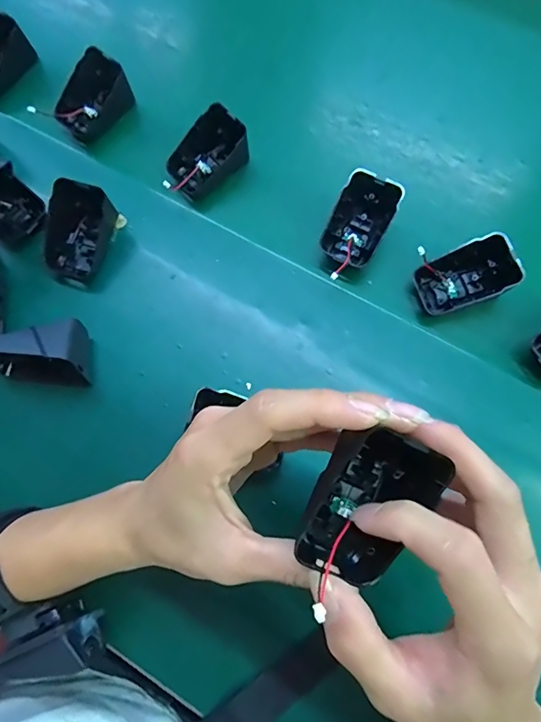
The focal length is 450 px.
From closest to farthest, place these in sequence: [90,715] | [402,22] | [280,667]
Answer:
[280,667]
[90,715]
[402,22]

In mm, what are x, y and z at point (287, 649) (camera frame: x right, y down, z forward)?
(11, 184, 290)

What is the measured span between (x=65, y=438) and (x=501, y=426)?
33.4cm

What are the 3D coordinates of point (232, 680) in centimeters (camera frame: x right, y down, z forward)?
(-2.4, 20.4, 29.0)

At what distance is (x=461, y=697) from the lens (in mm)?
173

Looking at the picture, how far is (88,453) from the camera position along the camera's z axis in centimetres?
35.9

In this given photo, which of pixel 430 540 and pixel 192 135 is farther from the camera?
pixel 192 135

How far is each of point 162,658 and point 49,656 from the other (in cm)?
7.5

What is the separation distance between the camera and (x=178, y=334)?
353 millimetres

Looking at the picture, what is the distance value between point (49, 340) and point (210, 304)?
118mm

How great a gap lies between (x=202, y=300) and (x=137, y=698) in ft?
1.074

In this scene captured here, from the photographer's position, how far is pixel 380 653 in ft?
0.590

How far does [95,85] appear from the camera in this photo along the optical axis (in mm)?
400

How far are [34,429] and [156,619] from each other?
0.174m

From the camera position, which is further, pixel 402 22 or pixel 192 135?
pixel 402 22

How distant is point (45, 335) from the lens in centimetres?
31.6

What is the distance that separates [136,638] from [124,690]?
4.61 inches

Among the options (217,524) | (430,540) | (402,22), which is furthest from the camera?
(402,22)

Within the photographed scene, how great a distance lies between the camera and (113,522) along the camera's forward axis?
0.767ft

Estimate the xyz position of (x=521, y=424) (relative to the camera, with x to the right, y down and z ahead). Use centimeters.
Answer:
(18.4, 4.6, 33.3)

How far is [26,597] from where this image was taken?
25.2 cm

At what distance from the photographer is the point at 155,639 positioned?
30.2 centimetres

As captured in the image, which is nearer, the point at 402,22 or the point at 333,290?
the point at 333,290
